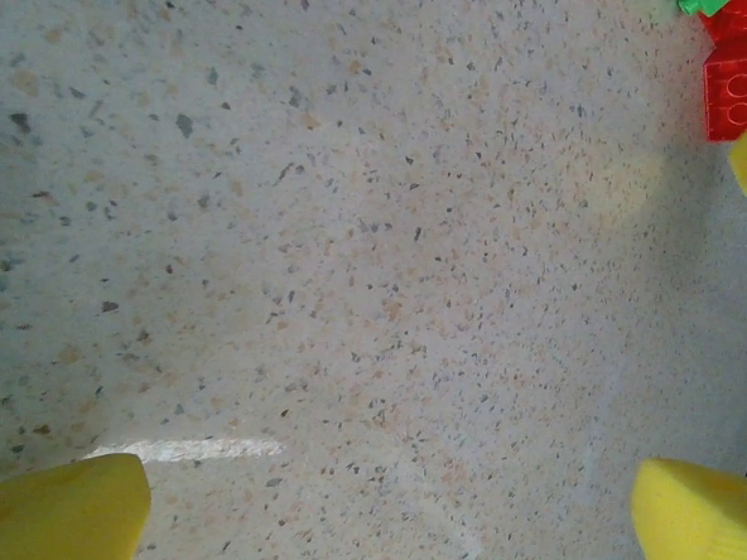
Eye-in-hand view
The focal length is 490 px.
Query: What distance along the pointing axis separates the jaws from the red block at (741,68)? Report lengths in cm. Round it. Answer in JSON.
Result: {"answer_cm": 21}
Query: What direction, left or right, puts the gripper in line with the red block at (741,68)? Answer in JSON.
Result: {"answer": "right"}
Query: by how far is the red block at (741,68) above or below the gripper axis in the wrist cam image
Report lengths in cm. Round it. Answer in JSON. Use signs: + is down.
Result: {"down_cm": -7}
